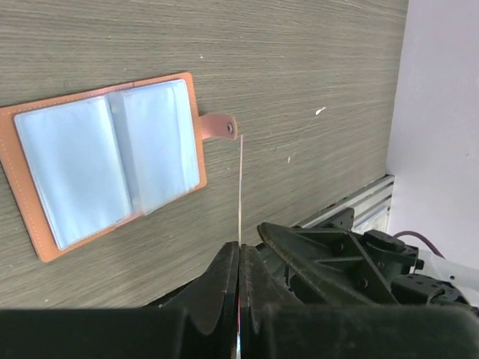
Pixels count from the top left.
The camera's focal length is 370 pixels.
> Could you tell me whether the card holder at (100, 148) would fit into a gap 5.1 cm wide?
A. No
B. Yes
A
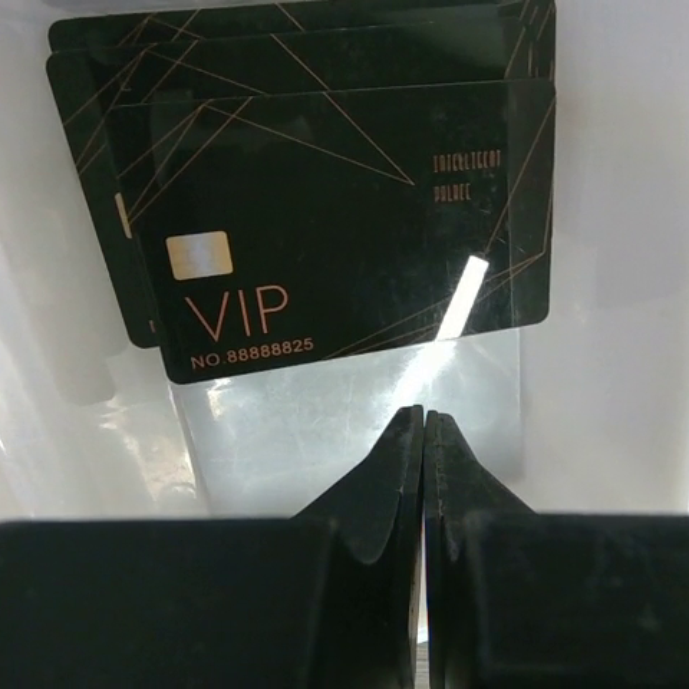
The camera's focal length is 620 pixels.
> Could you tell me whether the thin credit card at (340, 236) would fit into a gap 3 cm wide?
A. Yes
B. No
B
